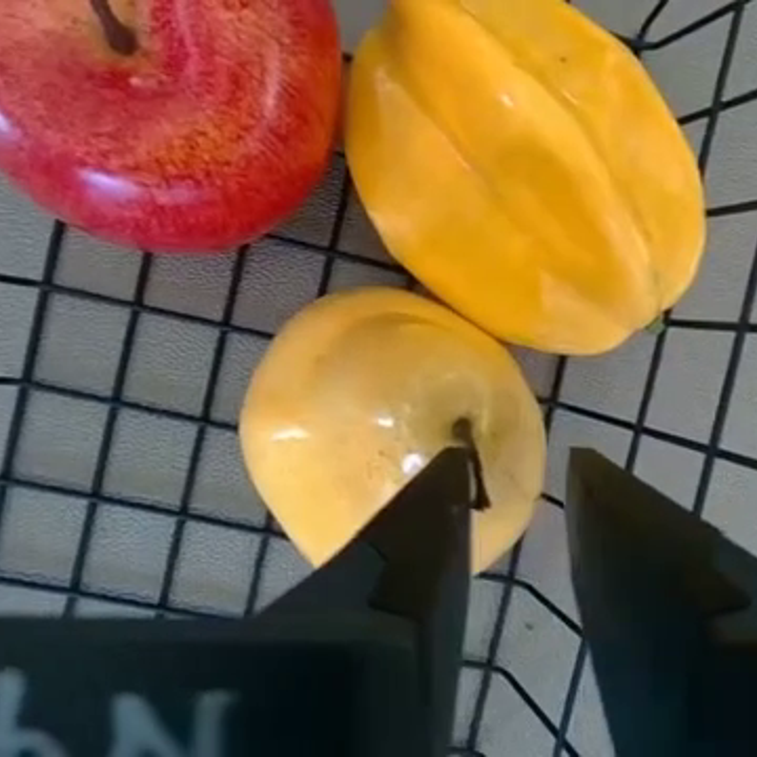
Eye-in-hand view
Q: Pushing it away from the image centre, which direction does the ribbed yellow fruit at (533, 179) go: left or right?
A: right
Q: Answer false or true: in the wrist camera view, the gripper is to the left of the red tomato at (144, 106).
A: false
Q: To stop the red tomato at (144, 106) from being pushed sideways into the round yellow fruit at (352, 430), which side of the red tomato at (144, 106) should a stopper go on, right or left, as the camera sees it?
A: right
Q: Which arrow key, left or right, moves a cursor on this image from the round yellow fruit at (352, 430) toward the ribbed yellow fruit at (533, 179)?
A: right
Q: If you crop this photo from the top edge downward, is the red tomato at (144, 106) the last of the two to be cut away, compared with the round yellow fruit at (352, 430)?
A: no
